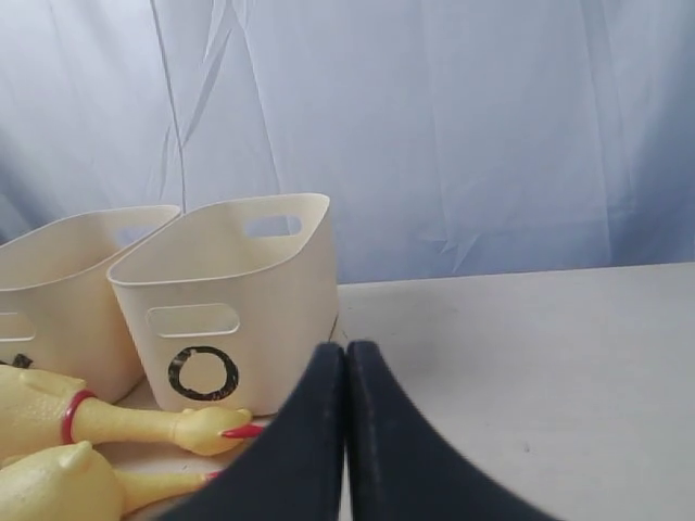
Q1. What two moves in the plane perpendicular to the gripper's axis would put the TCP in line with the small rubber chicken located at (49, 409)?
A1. left 23.8 cm, down 21.4 cm

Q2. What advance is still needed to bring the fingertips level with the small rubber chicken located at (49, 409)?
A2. 26.6 cm

